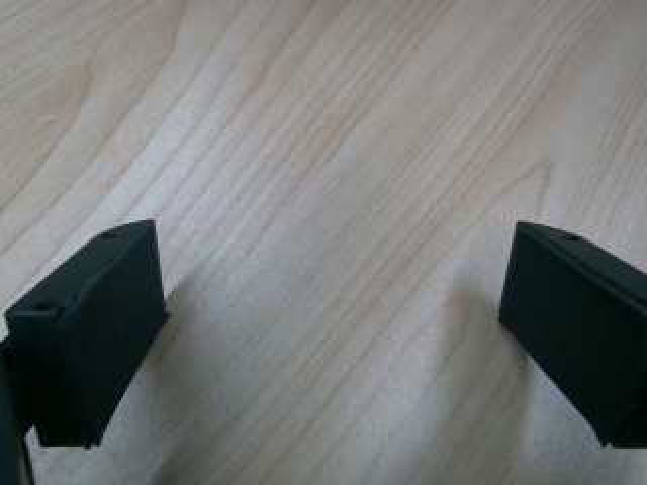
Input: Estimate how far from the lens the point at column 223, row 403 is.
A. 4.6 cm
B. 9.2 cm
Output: B
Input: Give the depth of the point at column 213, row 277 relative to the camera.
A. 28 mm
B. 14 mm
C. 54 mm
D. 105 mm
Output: D
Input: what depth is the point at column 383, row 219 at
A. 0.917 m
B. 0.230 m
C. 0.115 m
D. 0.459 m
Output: C
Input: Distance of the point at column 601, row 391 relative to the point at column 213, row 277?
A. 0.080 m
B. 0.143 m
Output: A
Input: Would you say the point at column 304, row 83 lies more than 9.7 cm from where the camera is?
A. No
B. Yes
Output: B
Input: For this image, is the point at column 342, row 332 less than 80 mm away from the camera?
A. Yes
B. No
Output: B
